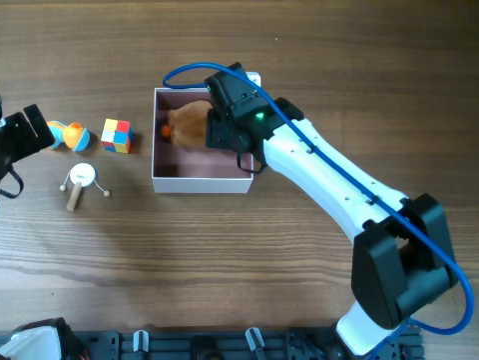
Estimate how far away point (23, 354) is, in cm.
55.7
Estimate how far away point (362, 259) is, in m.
0.446
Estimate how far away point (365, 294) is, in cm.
48.2
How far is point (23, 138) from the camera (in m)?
0.689
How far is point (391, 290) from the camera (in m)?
0.446
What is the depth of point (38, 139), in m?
0.712
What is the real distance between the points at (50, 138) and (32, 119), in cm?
4.0
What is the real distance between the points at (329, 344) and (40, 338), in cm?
43.2
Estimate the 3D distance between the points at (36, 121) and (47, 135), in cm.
2.7
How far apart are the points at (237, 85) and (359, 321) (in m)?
0.355
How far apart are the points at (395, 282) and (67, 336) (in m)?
0.484
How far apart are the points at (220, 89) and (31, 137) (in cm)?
29.3
